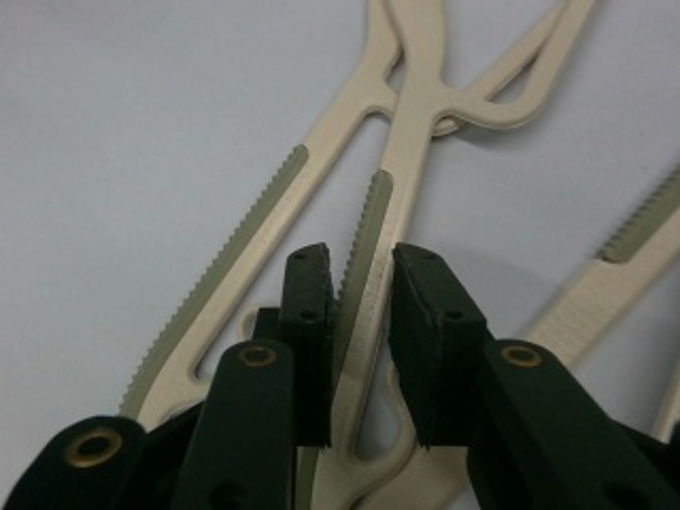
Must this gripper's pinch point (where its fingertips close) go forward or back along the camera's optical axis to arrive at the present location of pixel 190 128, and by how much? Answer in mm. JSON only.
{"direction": "forward", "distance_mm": 26}

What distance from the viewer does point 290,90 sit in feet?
0.45

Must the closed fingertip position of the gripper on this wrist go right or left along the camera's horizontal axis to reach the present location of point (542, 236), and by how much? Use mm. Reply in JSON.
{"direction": "right", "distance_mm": 45}

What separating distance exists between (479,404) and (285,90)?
0.346 feet

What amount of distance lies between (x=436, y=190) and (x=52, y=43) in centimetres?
14.7

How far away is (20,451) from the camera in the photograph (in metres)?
0.11

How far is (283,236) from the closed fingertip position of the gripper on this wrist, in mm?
24

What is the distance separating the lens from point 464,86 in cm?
12.9

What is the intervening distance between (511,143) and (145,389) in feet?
0.37

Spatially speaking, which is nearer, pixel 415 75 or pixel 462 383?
pixel 462 383

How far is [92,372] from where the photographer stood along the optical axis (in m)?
0.12

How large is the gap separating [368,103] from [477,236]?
46 mm

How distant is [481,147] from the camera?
0.402 ft

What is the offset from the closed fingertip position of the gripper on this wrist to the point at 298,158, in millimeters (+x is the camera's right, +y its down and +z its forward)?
(-15, -33, 13)

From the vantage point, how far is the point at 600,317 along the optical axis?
103mm

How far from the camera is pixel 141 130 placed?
14.1 cm

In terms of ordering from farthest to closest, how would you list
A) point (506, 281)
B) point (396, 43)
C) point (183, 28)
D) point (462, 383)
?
1. point (183, 28)
2. point (396, 43)
3. point (506, 281)
4. point (462, 383)

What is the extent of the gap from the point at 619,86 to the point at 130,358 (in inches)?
5.73

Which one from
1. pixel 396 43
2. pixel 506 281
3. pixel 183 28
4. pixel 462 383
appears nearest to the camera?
pixel 462 383

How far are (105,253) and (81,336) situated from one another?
0.94 inches

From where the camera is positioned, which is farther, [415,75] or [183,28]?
[183,28]

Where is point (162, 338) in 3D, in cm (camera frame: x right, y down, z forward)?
(-4.5, 2.1, 11.5)

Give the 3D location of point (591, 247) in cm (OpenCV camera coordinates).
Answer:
(5.9, -0.2, 11.0)

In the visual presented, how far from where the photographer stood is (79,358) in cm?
12.0

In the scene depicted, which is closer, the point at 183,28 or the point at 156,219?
the point at 156,219

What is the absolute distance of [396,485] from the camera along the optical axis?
3.61 inches

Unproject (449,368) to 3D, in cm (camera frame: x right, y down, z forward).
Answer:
(1.7, 1.7, 7.1)
